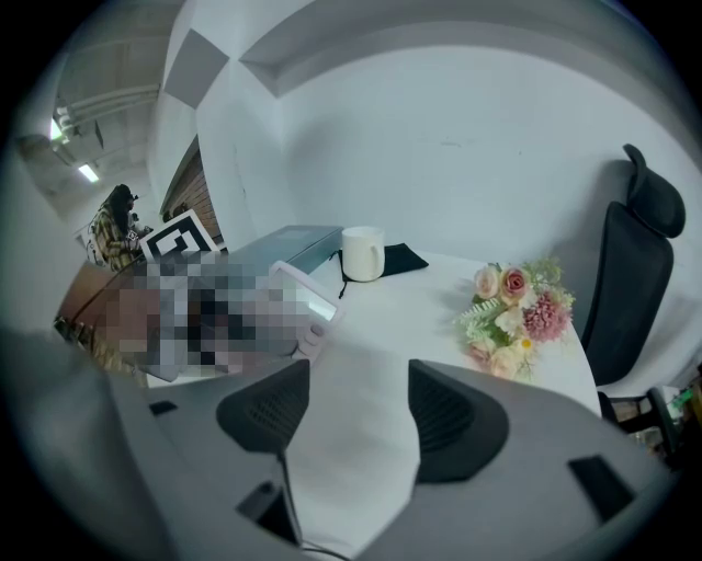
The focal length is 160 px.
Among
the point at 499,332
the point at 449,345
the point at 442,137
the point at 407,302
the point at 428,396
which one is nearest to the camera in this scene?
the point at 428,396

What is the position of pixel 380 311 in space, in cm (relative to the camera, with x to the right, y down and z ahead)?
(4.2, 5.8, 27.0)

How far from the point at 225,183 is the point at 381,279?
68.5cm

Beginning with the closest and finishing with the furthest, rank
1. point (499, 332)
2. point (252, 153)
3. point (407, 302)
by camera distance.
point (499, 332) → point (407, 302) → point (252, 153)

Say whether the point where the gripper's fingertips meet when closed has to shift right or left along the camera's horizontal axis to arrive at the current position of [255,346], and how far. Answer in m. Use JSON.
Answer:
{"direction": "left", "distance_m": 0.093}

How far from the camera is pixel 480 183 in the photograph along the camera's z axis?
32.3cm

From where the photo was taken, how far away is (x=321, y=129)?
430mm

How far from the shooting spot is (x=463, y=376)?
0.060 m

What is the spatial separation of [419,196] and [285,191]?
50.4 centimetres

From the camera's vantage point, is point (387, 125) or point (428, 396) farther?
point (387, 125)

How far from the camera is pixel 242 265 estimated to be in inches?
12.83

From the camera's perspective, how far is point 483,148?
27.9 centimetres

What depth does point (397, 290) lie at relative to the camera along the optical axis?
311 millimetres

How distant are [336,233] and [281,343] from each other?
0.362m

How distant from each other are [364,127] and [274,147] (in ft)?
1.164

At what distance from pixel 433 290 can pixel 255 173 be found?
653 millimetres

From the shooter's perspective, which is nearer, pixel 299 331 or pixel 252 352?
pixel 252 352

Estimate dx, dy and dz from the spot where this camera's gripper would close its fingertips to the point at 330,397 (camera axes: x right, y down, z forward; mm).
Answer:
(-20, 82, 54)

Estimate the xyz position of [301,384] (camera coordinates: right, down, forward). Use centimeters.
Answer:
(-3.1, 6.2, 8.3)

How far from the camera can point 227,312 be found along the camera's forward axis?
0.418 feet

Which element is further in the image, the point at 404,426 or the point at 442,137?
the point at 442,137

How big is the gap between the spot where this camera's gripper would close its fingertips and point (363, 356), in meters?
0.111

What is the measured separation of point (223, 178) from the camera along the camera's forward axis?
0.486 m

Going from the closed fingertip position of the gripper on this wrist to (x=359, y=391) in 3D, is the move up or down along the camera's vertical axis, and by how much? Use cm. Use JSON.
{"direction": "down", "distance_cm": 7.7}

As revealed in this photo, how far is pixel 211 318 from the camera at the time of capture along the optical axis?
4.69 inches

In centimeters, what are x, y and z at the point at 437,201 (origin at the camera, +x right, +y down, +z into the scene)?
(22.2, -20.5, 39.9)

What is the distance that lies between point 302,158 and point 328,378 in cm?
67.0
